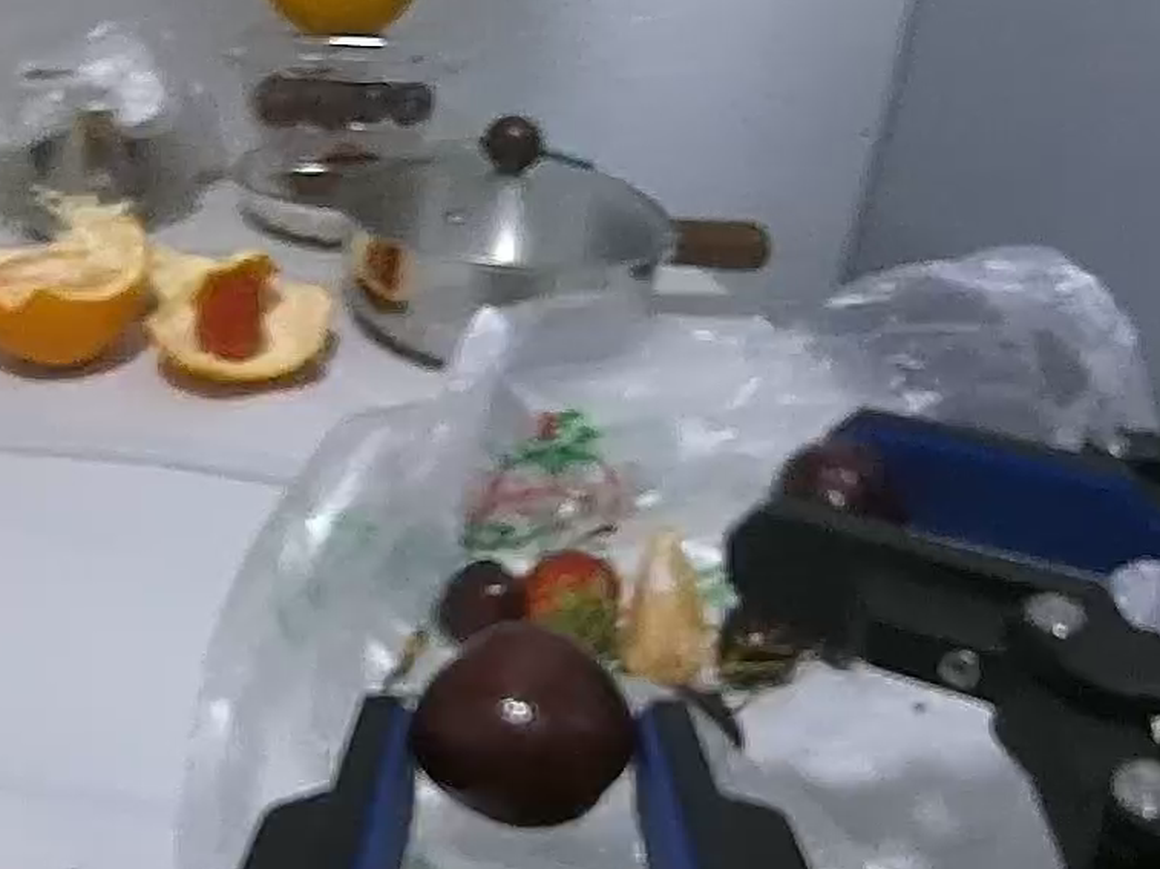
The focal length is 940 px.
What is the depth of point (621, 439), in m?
0.327
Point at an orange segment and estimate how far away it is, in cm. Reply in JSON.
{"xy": [665, 621], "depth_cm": 28.4}
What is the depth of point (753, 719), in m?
0.286
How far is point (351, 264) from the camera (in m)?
0.437
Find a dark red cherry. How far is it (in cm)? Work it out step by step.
Pixel: (523, 744)
Edges: (442, 667), (607, 790)
Size in the image = sqrt((607 - 442)^2 + (790 - 667)^2) = 206 px
Real size: about 2.6 cm
Depth = focal length * real size / size in the image = 940 * 2.6 / 206 = 11.9 cm
